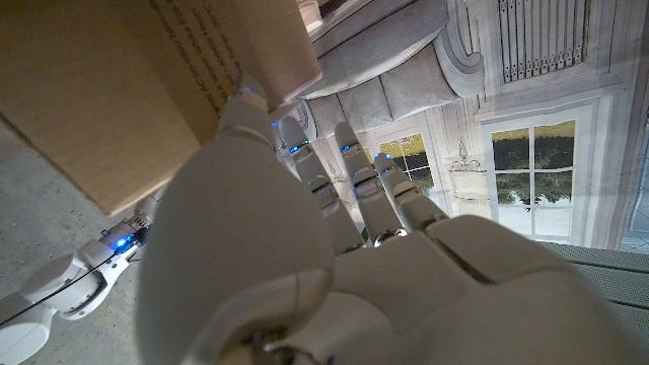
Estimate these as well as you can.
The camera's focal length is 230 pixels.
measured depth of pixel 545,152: 60.3 cm.
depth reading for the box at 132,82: 10.2 cm.
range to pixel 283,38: 15.0 cm.
